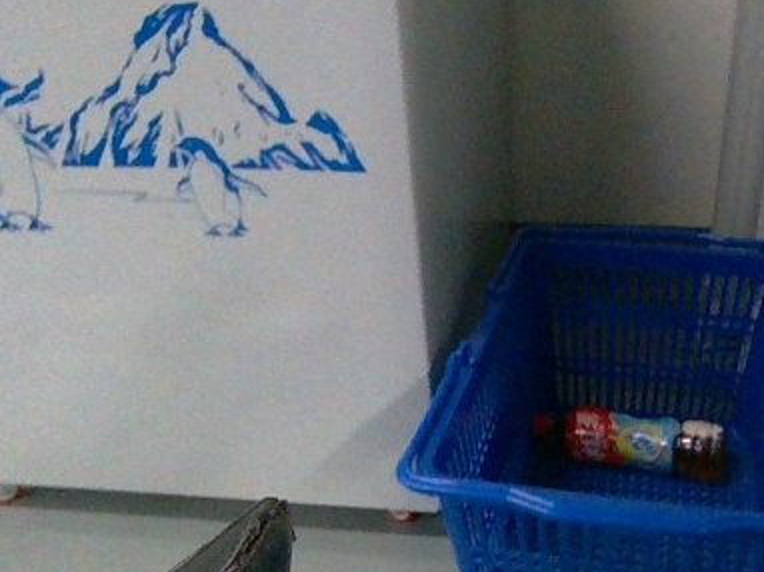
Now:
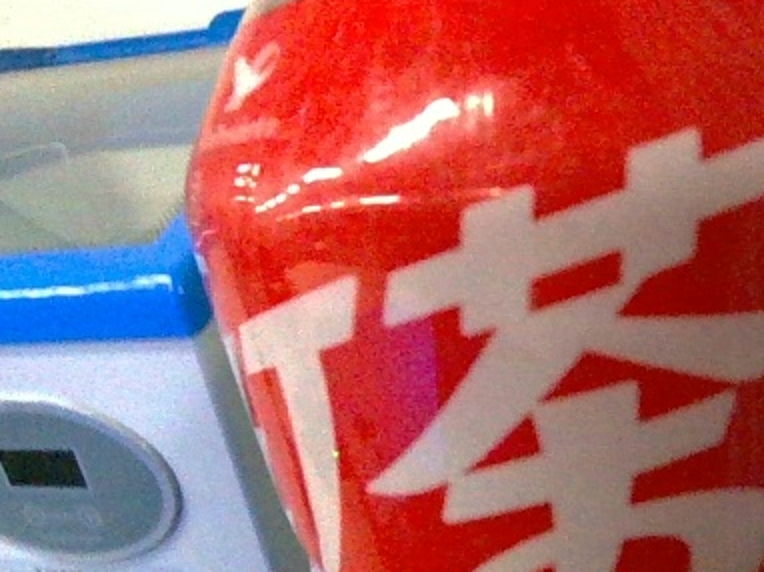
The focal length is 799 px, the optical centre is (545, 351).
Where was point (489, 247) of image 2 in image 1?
out of view
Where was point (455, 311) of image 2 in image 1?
out of view
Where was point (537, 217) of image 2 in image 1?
out of view
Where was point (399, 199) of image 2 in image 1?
out of view
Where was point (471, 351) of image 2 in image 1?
out of view
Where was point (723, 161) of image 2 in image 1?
out of view
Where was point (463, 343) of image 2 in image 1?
out of view
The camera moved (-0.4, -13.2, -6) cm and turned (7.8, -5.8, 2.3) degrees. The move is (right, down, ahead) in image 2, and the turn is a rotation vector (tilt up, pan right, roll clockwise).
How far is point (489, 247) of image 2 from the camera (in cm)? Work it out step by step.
Match in image 1: out of view, so can't triangulate
Depth ≈ 5.2 cm
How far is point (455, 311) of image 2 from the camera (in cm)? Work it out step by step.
Match in image 1: out of view, so can't triangulate
Depth ≈ 5.3 cm
